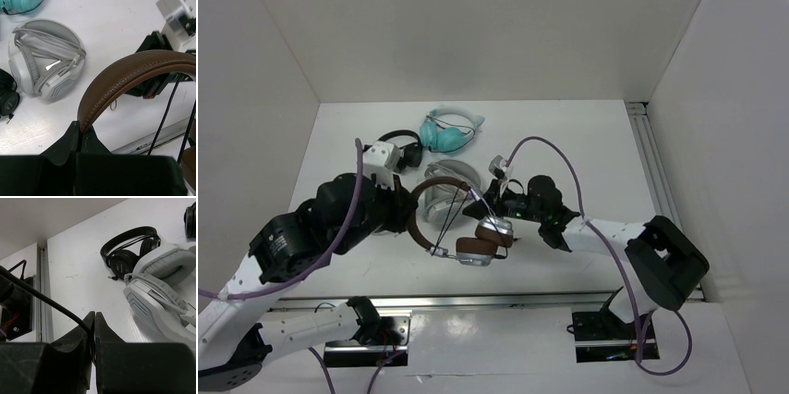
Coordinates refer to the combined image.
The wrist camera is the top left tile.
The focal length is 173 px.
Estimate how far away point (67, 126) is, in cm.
46.9
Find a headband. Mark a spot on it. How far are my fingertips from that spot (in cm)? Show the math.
Where the fingertips would meet: at (83, 126), depth ≈ 14.9 cm
Headband: at (134, 72), depth ≈ 10.5 cm
Ahead = object depth - fingertip depth = 10.5 - 14.9 = -4.4 cm
Right of the fingertips ≈ 3.3 cm
Down from the fingertips ≈ -3.8 cm
Straight-line distance = sqrt(ahead^2 + right^2 + down^2) = sqrt((-4.4)^2 + 3.3^2 + (-3.8)^2) = 6.7 cm
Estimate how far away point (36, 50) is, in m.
0.482
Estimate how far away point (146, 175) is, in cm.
3.2
